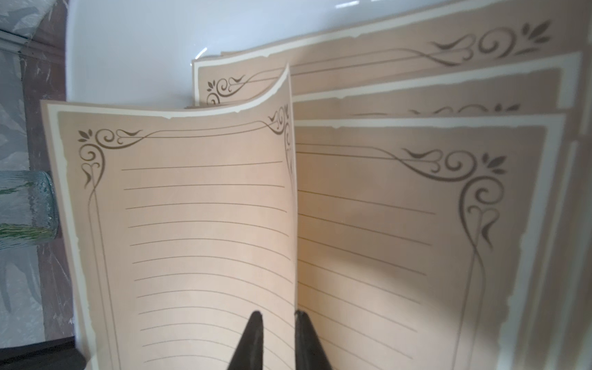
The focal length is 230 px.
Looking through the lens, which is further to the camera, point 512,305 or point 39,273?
point 39,273

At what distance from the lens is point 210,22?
0.420 feet

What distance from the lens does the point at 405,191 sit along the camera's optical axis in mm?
106

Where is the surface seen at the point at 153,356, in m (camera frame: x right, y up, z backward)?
(-0.108, -0.120, -0.164)

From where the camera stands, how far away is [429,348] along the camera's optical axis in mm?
106

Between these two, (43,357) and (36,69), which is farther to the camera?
(36,69)

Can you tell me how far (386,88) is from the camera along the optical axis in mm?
102

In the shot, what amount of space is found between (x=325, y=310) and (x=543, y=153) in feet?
0.354

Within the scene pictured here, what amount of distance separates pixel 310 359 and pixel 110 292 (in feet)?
0.504

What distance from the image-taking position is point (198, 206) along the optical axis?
15.4 centimetres

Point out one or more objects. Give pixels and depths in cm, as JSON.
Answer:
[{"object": "top sheet", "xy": [204, 248], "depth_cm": 15.8}, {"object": "storage box", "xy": [168, 19], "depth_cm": 12.3}]

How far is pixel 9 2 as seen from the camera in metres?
0.358

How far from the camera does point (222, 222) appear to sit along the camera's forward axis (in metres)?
0.153

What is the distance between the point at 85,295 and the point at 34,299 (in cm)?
62.4

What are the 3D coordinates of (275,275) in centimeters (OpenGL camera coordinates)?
(-1.3, -5.2, -14.1)

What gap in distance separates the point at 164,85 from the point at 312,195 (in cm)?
11.7

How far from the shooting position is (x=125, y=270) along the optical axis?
151mm
